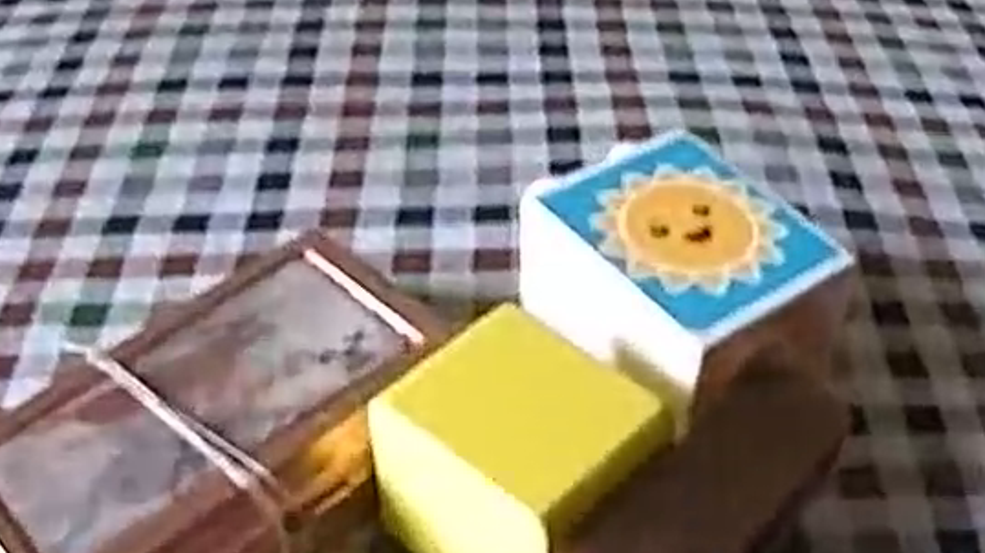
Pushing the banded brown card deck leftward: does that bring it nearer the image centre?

No.

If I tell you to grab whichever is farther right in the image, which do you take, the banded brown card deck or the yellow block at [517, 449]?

The yellow block.

